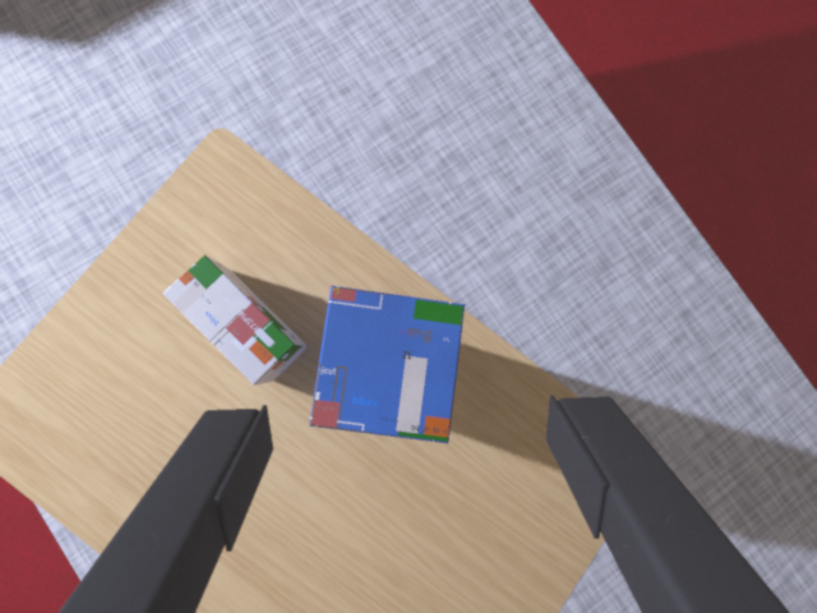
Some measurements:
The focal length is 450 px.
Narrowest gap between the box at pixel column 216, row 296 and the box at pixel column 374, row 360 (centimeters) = 3 centimeters
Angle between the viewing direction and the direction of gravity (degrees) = 8°
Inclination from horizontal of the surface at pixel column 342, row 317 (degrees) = 0°
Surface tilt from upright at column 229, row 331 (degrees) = 90°
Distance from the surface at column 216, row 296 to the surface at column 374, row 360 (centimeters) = 16 centimeters
